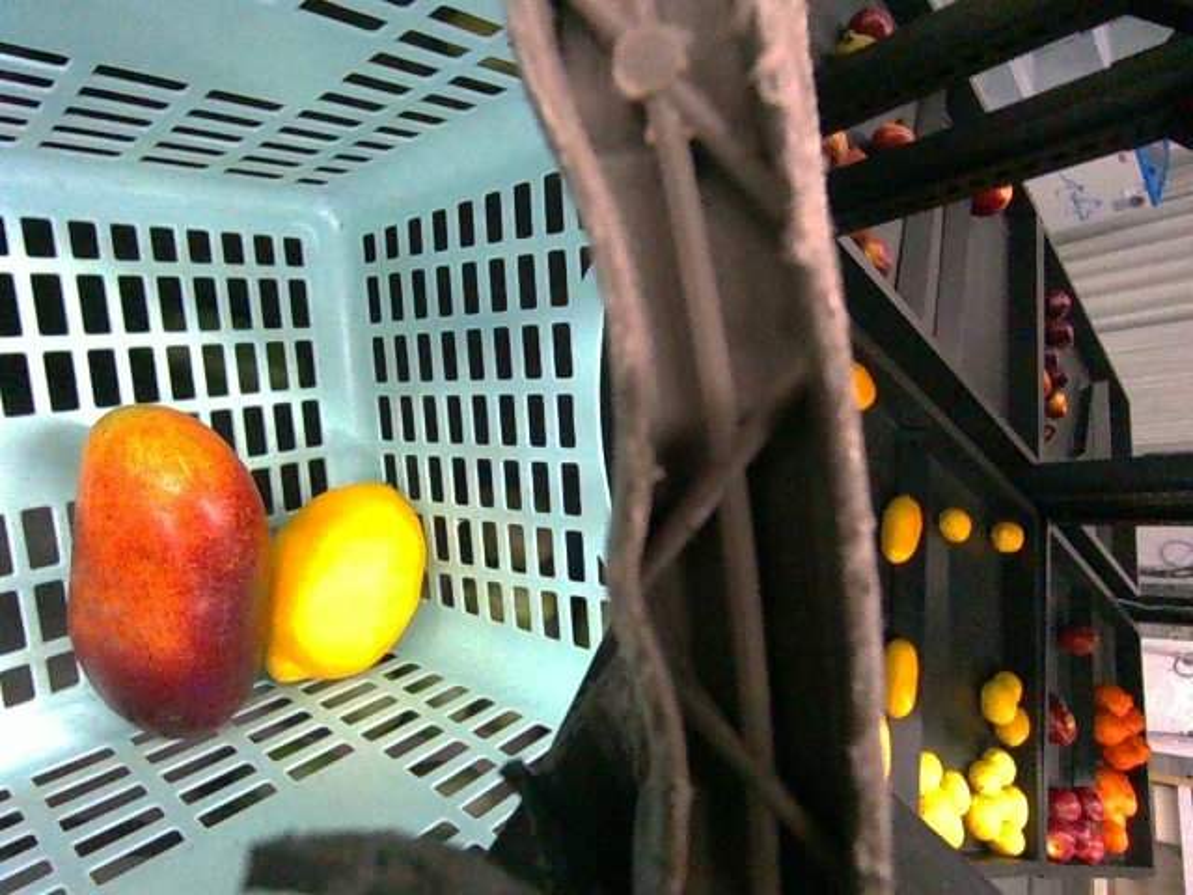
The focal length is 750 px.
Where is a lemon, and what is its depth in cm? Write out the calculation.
Pixel: (349, 554)
Edges: (341, 676), (353, 486)
Apparent size = √((353 - 341)² + (676 - 486)²) = 190 px
Actual size ≈ 7.7 cm
Distance from the camera = focal length · actual size / apparent size = 750 · 7.7 / 190 = 30.4 cm
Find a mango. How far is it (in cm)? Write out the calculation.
Pixel: (168, 614)
Edges: (160, 732), (179, 412)
Apparent size = √((179 - 160)² + (732 - 412)²) = 321 px
Actual size ≈ 10.6 cm
Distance from the camera = focal length · actual size / apparent size = 750 · 10.6 / 321 = 24.8 cm
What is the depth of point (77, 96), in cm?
20.7
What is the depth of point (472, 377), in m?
0.30
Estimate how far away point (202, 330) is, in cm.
29.1
